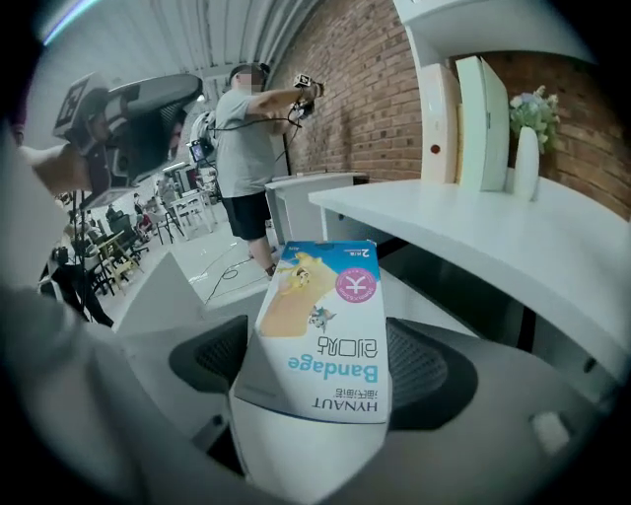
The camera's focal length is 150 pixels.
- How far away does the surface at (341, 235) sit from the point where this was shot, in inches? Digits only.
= 11.3
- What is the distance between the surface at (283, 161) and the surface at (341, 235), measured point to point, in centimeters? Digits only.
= 228.5
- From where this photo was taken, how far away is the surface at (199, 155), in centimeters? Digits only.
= 70.3
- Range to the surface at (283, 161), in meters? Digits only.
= 2.074
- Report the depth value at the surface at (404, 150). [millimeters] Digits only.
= 621
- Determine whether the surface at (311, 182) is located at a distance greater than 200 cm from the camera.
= no
